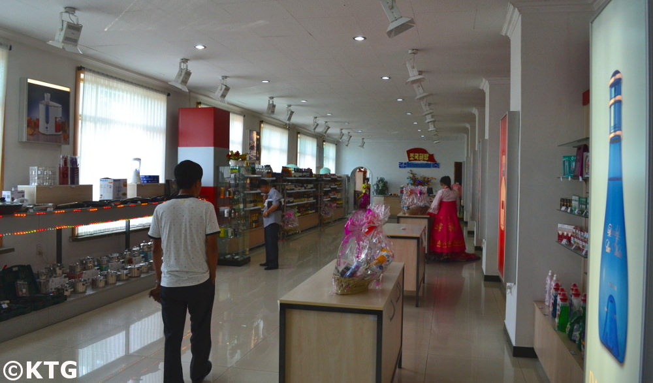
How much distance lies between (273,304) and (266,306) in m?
0.14

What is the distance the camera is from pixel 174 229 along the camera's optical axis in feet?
10.7

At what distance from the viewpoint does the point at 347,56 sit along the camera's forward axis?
6.76m

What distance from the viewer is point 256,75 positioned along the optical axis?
26.8 feet

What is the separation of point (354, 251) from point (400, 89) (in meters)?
6.69

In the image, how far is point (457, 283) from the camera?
747 centimetres

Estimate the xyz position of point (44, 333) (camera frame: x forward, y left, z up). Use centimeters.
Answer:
(474, 293, -148)

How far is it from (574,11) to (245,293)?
5.18 metres

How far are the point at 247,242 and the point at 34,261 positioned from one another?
371cm

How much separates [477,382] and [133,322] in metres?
3.70

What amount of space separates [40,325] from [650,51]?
5.65 meters

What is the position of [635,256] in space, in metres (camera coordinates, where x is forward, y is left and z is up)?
(1.55, -1.05, -0.22)

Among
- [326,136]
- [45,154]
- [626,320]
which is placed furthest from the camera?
[326,136]

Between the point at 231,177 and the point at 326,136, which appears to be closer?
the point at 231,177

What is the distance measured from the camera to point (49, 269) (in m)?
5.52

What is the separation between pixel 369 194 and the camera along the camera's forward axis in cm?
2100

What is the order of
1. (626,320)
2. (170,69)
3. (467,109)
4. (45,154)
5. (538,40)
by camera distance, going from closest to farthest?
(626,320) < (538,40) < (45,154) < (170,69) < (467,109)

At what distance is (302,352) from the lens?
2.74 meters

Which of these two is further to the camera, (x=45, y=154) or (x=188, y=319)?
(x=45, y=154)

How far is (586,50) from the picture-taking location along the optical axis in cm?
407

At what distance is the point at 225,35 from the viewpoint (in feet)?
19.0

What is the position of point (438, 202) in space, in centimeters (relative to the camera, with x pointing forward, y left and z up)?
(912, -224, -22)

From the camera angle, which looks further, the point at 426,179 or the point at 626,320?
the point at 426,179
